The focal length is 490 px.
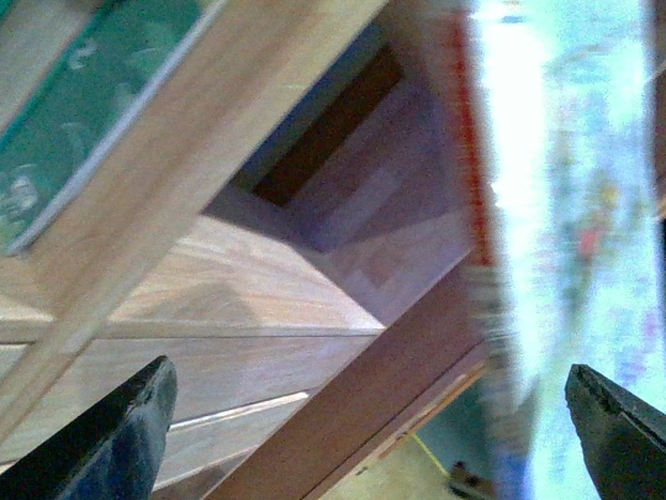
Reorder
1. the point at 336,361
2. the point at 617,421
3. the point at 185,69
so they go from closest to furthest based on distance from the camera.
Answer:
the point at 617,421, the point at 185,69, the point at 336,361

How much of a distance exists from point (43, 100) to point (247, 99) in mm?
130

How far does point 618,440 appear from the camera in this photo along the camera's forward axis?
8.5 centimetres

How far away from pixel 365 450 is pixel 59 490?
0.93 m

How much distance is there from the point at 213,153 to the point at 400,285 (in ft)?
2.01

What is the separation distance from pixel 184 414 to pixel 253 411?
164 mm

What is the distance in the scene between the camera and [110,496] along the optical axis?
0.07 meters

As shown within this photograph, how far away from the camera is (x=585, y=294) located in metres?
0.13

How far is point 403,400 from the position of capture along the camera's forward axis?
884 millimetres

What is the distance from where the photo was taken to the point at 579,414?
0.314ft

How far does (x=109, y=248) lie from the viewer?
0.25 meters

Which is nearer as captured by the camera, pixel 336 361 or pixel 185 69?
pixel 185 69

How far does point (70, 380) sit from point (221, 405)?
26.5 centimetres

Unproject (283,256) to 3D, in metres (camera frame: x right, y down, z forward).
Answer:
(-0.067, 0.009, 0.663)

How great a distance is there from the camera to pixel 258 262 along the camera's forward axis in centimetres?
57.4

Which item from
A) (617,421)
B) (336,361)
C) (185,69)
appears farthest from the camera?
(336,361)

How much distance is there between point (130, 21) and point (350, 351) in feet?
1.89

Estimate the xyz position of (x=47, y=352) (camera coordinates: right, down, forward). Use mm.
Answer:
(-157, 56, 265)

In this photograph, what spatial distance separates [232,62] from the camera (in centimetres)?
23.1

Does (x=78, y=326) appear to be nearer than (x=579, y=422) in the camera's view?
No

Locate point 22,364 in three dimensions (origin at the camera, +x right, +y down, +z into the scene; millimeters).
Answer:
(-168, 62, 259)

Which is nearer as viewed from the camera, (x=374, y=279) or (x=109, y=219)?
(x=109, y=219)

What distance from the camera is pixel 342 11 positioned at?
22.4 centimetres
